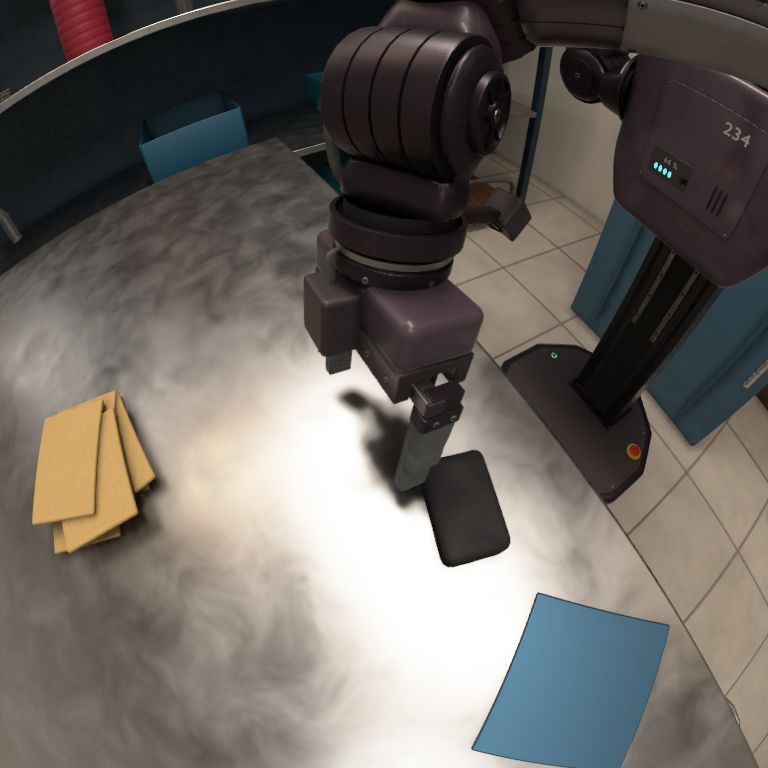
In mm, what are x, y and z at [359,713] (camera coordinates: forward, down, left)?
(198, 228, 17)

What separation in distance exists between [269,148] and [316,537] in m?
0.748

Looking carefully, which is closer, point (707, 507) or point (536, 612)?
point (536, 612)

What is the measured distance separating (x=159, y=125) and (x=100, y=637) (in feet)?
5.714

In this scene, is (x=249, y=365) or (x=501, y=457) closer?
(x=501, y=457)

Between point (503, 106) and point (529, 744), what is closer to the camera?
point (503, 106)

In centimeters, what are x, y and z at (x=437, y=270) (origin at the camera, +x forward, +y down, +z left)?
(17.8, -5.4, -2.6)

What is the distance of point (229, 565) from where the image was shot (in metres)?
0.259

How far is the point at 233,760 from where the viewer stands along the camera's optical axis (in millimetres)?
170

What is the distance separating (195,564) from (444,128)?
1.062ft

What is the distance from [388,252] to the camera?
0.159 meters

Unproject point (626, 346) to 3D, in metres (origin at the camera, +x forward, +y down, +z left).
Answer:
(0.779, -0.088, -0.570)

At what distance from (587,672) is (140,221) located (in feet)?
2.780

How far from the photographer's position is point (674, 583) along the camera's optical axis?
894 millimetres

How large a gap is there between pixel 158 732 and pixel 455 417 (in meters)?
0.334

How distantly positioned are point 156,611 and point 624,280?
1.538m

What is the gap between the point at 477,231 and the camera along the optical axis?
1854 mm

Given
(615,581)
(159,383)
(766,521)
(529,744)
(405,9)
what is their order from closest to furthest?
(405,9), (529,744), (615,581), (159,383), (766,521)

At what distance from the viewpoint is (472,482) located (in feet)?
0.858

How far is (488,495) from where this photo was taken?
10.06 inches

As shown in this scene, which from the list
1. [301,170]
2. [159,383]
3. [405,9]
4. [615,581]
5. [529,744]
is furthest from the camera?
[301,170]

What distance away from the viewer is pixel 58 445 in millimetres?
283

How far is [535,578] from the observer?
0.809 feet
